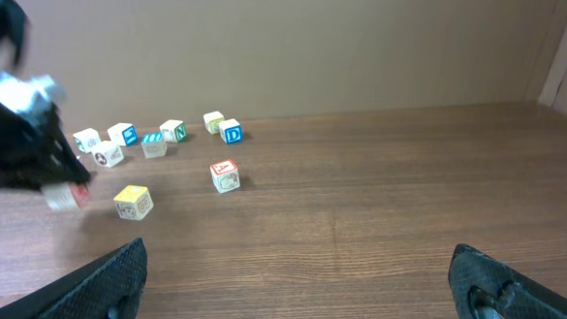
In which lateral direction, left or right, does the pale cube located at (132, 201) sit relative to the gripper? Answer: Left.
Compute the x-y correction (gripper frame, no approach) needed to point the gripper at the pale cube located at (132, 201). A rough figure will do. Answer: Left by 8 inches and down by 6 inches.
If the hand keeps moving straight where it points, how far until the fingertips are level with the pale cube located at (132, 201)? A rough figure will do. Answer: About 9 inches.
